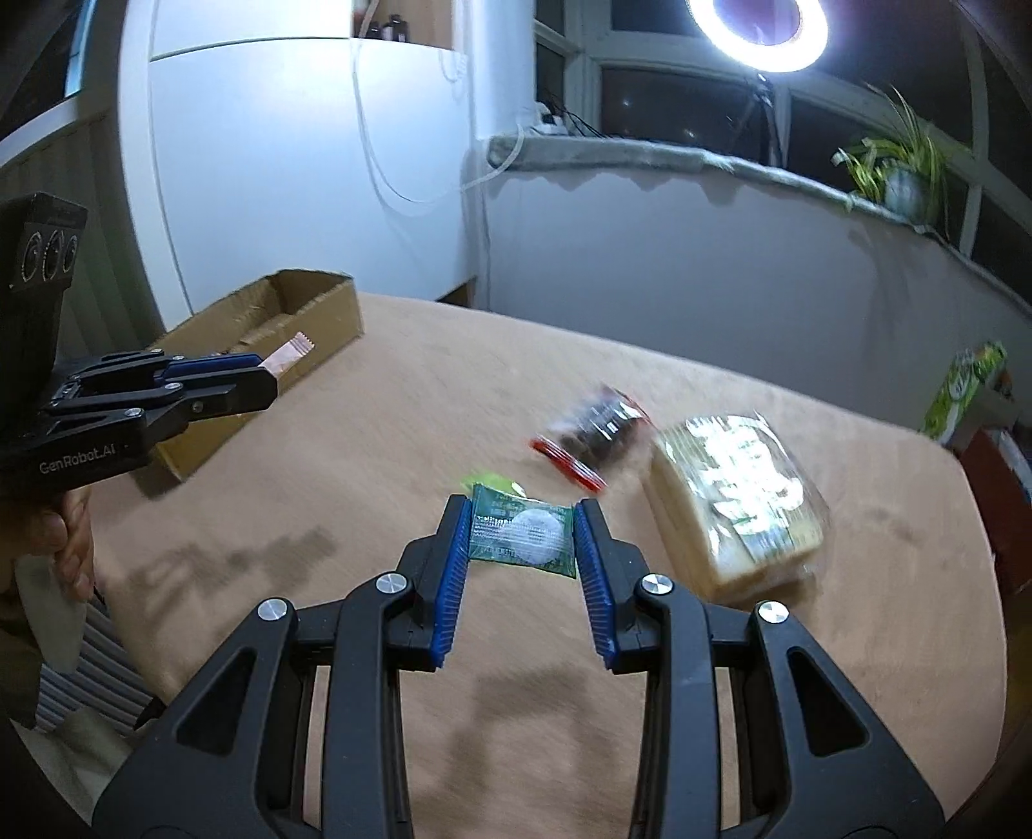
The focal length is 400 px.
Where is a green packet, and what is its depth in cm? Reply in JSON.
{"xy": [524, 531], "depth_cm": 11.7}
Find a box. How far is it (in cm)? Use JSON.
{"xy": [323, 317], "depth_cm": 33.8}
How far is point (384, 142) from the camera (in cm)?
51.0
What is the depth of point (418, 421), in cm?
28.8
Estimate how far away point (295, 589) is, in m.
0.176
